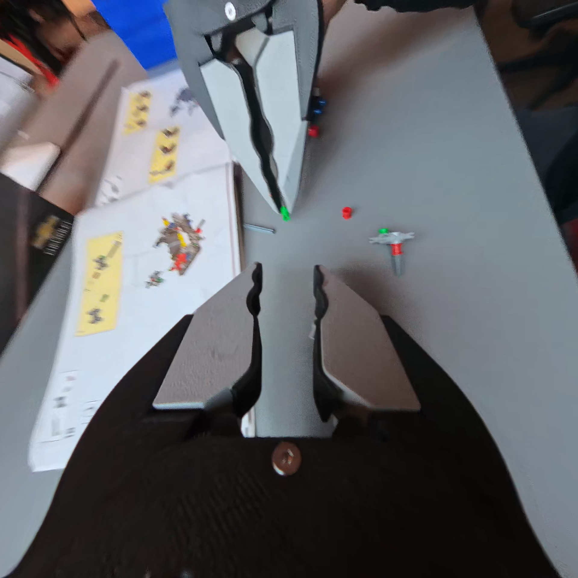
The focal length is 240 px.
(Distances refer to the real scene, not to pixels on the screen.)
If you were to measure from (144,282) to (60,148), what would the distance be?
0.373m

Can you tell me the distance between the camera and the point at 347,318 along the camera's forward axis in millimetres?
92

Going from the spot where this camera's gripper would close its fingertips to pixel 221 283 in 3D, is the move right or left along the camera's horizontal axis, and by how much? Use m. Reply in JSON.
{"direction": "left", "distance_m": 0.058}

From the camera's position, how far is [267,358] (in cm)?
18.2

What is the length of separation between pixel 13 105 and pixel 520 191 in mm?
573

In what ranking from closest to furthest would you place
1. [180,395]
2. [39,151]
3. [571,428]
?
[180,395]
[571,428]
[39,151]

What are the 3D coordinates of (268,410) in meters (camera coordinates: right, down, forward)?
(-0.014, 0.084, 0.168)

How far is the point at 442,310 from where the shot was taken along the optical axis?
163 mm

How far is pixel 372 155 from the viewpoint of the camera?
23.0cm

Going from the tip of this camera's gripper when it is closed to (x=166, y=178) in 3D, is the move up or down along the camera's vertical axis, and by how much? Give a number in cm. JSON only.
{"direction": "up", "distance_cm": 11.7}

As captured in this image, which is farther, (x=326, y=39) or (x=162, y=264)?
(x=326, y=39)

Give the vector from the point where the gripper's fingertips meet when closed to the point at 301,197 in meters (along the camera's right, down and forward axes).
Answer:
(0.013, -0.073, 0.080)

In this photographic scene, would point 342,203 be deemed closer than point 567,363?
No

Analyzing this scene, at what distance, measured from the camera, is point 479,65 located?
23.9cm

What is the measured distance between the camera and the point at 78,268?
10.28 inches

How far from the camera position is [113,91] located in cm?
43.6

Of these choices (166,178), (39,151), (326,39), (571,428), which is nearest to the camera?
(571,428)

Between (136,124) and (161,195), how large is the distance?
190 millimetres

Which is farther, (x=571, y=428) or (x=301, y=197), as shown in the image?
(x=301, y=197)

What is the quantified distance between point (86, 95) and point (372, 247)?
62.2 centimetres

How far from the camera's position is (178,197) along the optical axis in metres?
0.259

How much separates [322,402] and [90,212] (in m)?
0.335

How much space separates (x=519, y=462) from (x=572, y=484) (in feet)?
0.068

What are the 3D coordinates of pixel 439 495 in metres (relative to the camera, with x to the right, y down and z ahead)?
(0.028, 0.038, 0.045)

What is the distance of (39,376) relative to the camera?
23.1 cm

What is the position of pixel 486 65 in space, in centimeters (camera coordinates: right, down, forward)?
(19.3, -21.8, 23.6)

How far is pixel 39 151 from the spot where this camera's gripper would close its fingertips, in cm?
54.2
